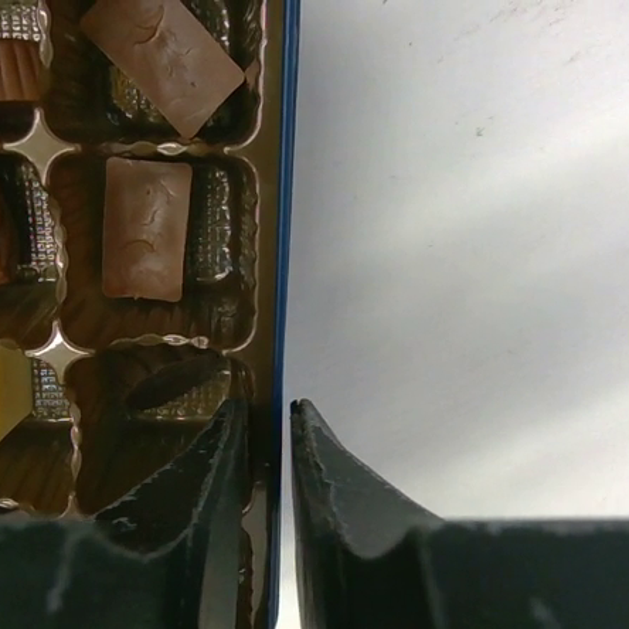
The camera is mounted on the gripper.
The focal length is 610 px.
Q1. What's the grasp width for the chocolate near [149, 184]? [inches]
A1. 0.8 in

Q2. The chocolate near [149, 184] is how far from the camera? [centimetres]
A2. 15.3 cm

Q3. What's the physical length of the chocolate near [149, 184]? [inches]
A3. 1.3 in

